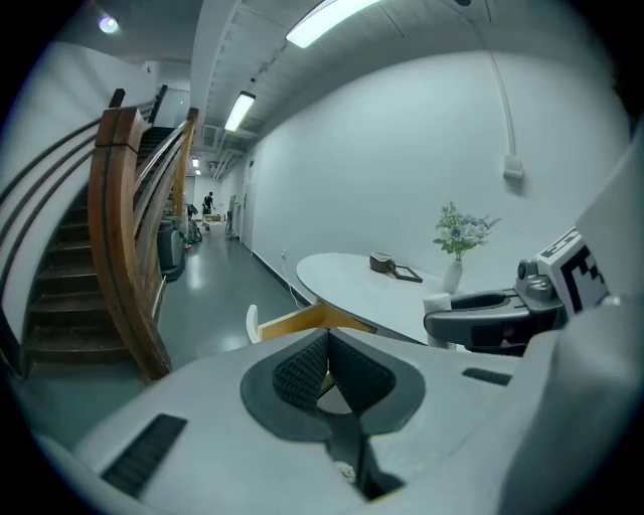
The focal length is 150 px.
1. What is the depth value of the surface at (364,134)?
86.3 centimetres
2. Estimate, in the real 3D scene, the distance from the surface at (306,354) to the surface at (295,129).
212.4 centimetres
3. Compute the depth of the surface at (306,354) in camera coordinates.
7.2 centimetres
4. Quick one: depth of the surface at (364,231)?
94.6 centimetres
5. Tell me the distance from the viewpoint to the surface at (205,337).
86.6 centimetres
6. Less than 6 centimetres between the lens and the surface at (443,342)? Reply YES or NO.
NO
